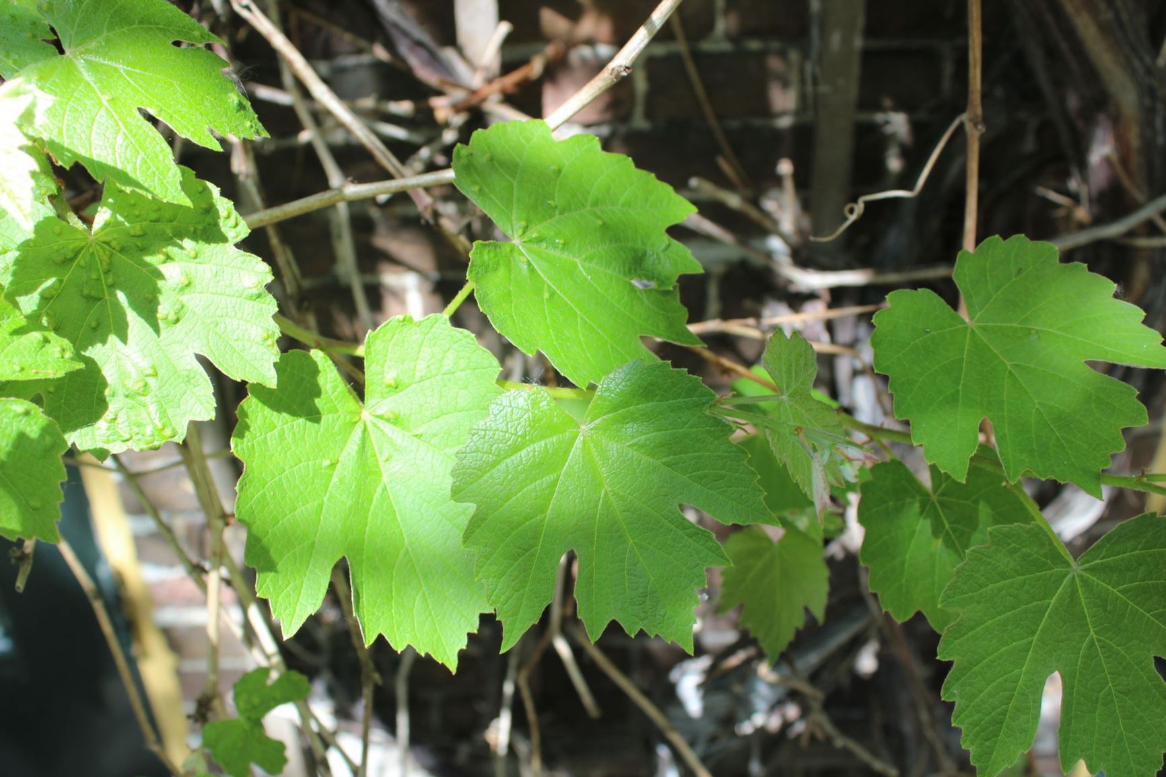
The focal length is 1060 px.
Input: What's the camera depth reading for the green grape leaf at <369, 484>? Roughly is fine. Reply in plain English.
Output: 410 millimetres.
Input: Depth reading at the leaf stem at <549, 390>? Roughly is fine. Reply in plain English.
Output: Estimated at 433 millimetres.
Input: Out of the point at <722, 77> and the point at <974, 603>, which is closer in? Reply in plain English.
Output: The point at <974, 603>, it seems.
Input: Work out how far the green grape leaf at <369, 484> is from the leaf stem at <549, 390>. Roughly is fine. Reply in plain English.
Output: Roughly 81 millimetres.
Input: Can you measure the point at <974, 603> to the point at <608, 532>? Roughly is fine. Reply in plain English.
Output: It comes to 143 millimetres.
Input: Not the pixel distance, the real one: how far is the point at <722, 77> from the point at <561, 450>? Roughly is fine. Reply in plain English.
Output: I'd say 338 millimetres.
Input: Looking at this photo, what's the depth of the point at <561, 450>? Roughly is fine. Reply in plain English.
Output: The depth is 392 millimetres.
